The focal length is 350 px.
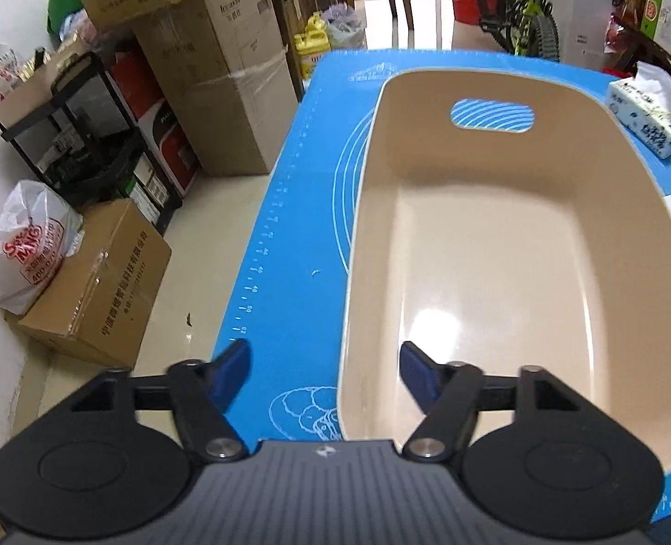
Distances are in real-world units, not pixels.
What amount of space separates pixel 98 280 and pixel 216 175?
587mm

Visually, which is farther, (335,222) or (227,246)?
(227,246)

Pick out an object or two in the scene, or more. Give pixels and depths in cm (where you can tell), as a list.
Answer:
- black rack (80,137)
- beige plastic bin (373,221)
- bag (20,249)
- blue mat (298,221): 33.7 cm

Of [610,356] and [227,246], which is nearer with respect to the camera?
[610,356]

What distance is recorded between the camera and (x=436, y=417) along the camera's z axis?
0.07 m

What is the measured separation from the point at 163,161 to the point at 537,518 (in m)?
1.14

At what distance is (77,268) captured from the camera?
684mm

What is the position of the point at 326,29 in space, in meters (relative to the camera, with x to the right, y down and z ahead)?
(-0.040, -1.184, 1.389)

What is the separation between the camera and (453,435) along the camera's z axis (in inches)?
2.45

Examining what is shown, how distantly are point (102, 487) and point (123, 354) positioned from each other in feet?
2.83

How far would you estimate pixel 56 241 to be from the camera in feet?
2.21

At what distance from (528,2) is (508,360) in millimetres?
1051

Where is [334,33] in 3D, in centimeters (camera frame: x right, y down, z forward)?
(0.1, -116.9, 139.9)

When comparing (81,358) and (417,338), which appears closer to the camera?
(417,338)

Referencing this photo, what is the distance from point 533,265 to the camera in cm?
26.7

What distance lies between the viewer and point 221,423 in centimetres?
6.6

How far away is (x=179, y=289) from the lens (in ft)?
2.88

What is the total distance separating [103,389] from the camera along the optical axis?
2.98 inches
